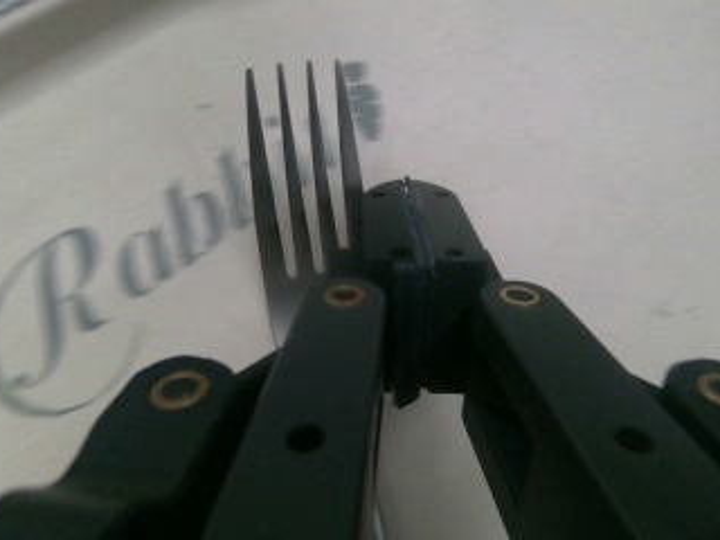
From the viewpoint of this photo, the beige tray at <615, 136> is 122 mm away.
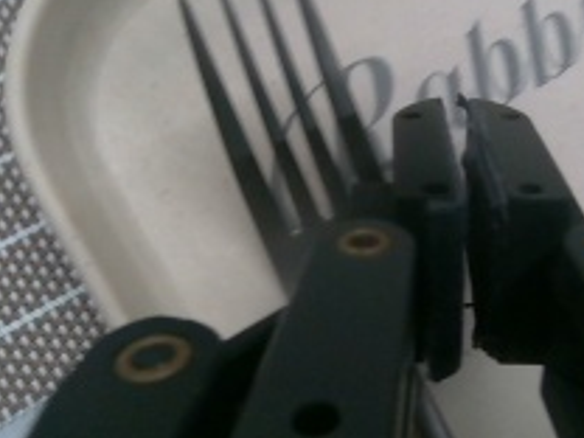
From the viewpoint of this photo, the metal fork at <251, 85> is 111 mm away.
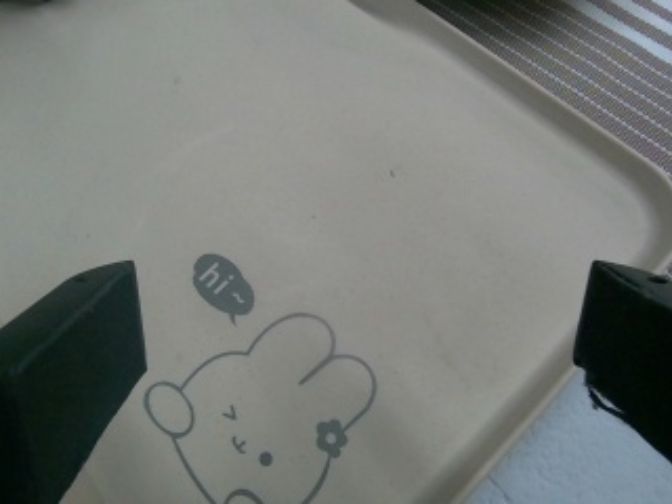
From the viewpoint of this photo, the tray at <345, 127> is 228 mm away.
